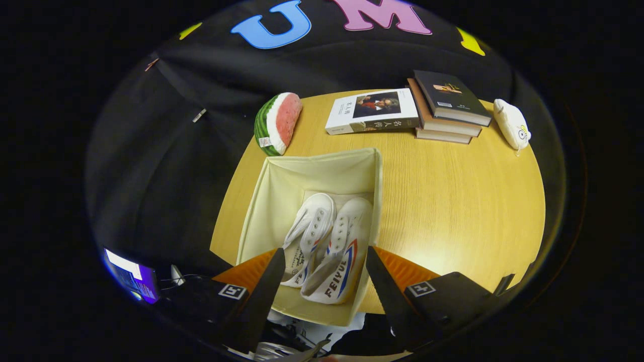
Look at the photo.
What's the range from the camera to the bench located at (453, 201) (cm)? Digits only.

28.8

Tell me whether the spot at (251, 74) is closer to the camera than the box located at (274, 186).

No

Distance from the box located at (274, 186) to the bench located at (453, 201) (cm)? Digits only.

38.5

